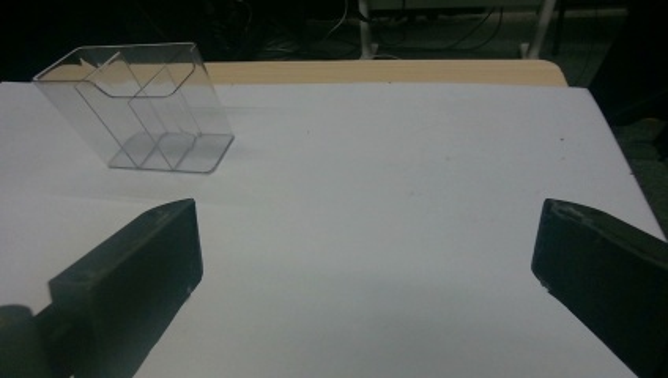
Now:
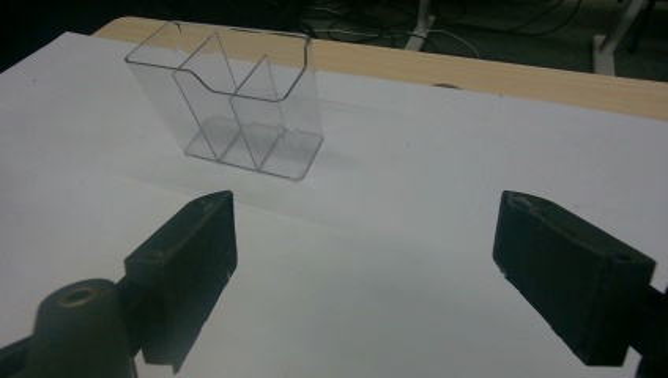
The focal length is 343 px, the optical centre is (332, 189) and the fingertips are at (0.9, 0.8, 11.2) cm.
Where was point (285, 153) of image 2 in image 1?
[198, 153]
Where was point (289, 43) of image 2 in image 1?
[184, 50]
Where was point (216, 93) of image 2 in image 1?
[116, 98]
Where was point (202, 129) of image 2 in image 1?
[122, 146]
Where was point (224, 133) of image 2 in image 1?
[144, 145]
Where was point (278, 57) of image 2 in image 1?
[176, 64]
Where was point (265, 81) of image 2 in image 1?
[163, 84]
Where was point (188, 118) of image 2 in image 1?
[107, 137]
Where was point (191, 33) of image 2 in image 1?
[97, 54]
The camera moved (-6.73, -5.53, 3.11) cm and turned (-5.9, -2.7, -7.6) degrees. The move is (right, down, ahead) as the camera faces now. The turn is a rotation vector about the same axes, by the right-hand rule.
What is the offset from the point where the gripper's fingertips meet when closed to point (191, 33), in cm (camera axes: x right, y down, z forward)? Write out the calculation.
Same point in image 1: (97, 54)
Lens distortion: small
Without the rotation = (97, 54) rotated by (5.9, 2.7, 7.6) degrees = (131, -14)
Parallax in x = 131 − 191 = -60 px
Pixels from centre = 131 − 332 = -201 px
Depth = (focal length × move right − pixels from centre × move ahead) ÷ parallax = (343 × (-6.73) − (-201) × 3.11) ÷ (-60) = (-2308.39 − (-625.11)) ÷ (-60) = -1683.28 ÷ (-60) = 28.1 cm
Right of the camera ≈ -11.6 cm
Down from the camera ≈ -12.9 cm
Offset = (right, down, depth) − fingertips = (-11.6, -12.9, 28.1) − (0.9, 0.8, 11.2) = (-12.5, -13.7, 16.9) cm
Between the fingers? no
